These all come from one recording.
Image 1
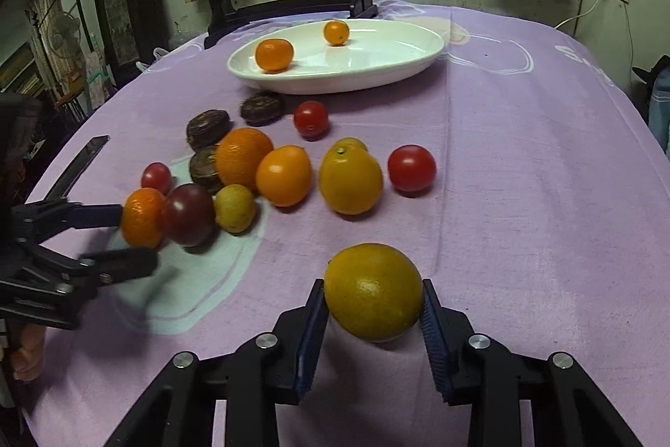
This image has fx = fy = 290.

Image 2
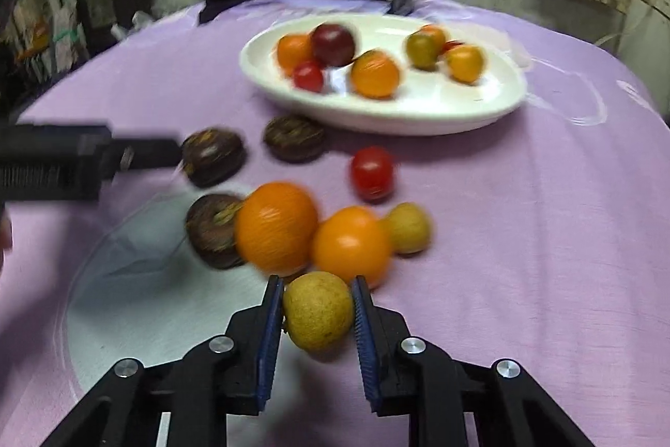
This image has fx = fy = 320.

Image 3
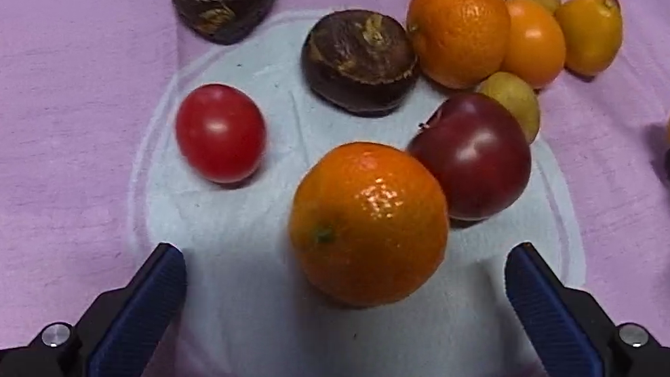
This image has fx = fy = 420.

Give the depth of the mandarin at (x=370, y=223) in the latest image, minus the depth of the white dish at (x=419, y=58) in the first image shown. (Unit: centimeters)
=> -13.7
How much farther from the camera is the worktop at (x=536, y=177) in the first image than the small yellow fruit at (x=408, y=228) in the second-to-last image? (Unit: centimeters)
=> 3.5
